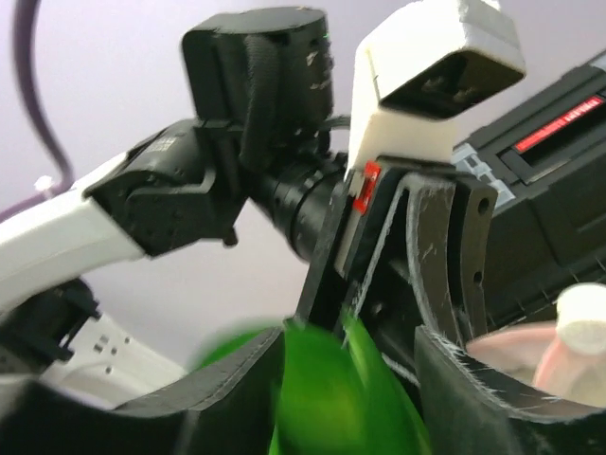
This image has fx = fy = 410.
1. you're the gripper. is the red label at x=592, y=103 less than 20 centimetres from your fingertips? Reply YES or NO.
NO
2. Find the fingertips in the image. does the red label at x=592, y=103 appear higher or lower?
higher
